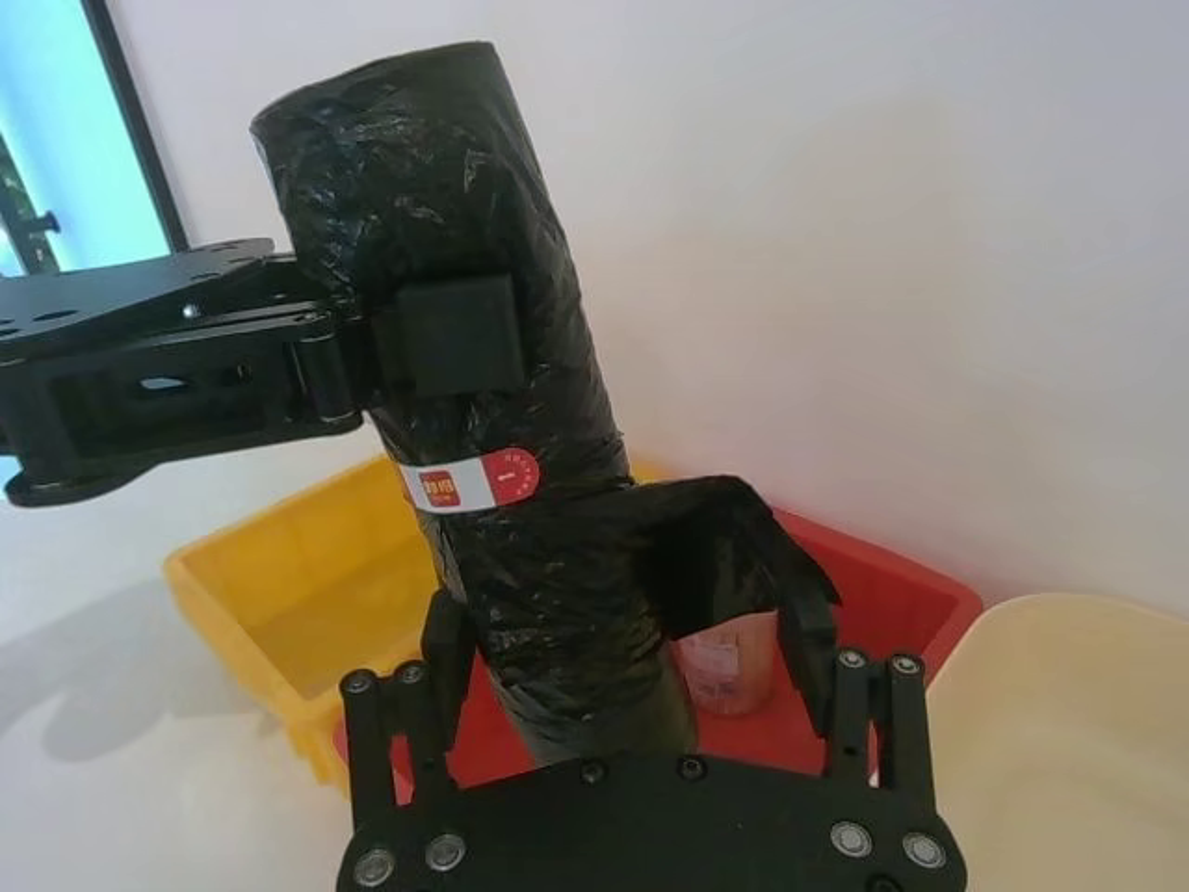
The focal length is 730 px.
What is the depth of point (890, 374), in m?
0.348
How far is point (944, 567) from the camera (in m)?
0.372
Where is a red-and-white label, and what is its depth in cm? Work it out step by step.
Location: (496, 478)
Endpoints: (407, 492), (539, 472)
Size in pixels = √((539 − 407)² + (492 − 472)²) = 134 px
Actual size ≈ 2.6 cm
Depth = focal length × actual size / size in pixels = 730 × 2.6 / 134 = 14.2 cm
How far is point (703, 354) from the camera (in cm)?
41.5
